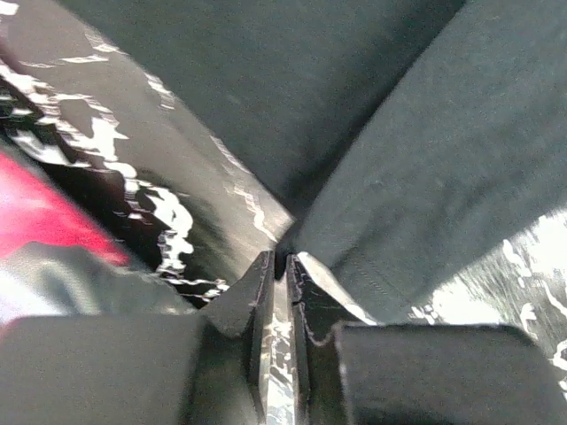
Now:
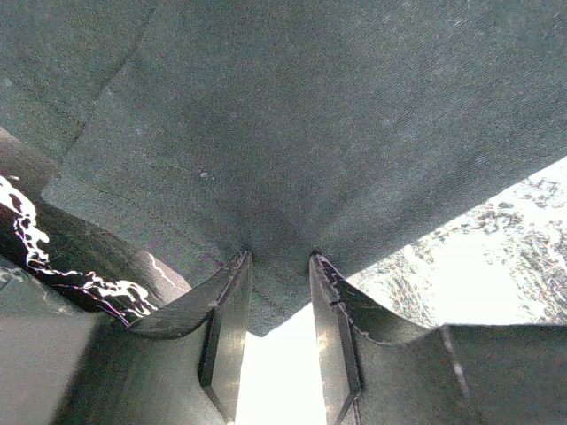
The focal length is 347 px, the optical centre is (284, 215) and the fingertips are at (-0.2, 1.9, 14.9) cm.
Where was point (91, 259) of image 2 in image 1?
[225, 268]
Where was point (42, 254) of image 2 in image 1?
[178, 264]
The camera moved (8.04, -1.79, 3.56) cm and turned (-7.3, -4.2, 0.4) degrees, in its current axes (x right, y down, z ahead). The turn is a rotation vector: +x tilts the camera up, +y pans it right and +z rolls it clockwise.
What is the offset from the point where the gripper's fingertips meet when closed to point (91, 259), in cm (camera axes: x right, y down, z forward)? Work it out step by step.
Same point in image 1: (225, 268)
Lens distortion: small
Corrected for the turn = (225, 268) rotated by (7.3, 4.2, -0.4) degrees = (252, 223)
Disparity in x = 252 - 91 = 161 px
Pixels from centre = 252 - 284 = -32 px
Depth = (focal length · move right - pixels from centre · move ahead) / disparity = (347 · 8.04 - (-32) · 3.56) / 161 = (2789.88 - (-113.92)) / 161 = 2903.8 / 161 = 18.0 cm
Right of the camera = (x - centre x) · depth / focal length = (91 - 284) · 18.0 / 347 = -10.0 cm
Down from the camera = (y - centre y) · depth / focal length = (259 - 215) · 18.0 / 347 = 2.3 cm
From the fingertips = (right, down, depth) - fingertips = (-10.0, 2.3, 18.0) - (-0.2, 1.9, 14.9) = (-9.8, 0.4, 3.1) cm
Is that point where the fingertips would close? no
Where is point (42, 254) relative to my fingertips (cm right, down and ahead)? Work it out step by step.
Same point in image 1: (178, 264)
Lens distortion: small
Corrected for the turn = (178, 264) rotated by (7.3, 4.2, -0.4) degrees = (206, 220)
Disparity in x = 206 - 42 = 164 px
Pixels from centre = 206 - 284 = -78 px
Depth = (focal length · move right - pixels from centre · move ahead) / disparity = (347 · 8.04 - (-78) · 3.56) / 164 = (2789.88 - (-277.68)) / 164 = 3067.56 / 164 = 18.7 cm
Right of the camera ≈ -13.3 cm
Down from the camera ≈ 2.1 cm
From the fingertips = (right, down, depth) - fingertips = (-13.3, 2.1, 18.7) - (-0.2, 1.9, 14.9) = (-13.1, 0.2, 3.8) cm
Is that point where the fingertips would close? no
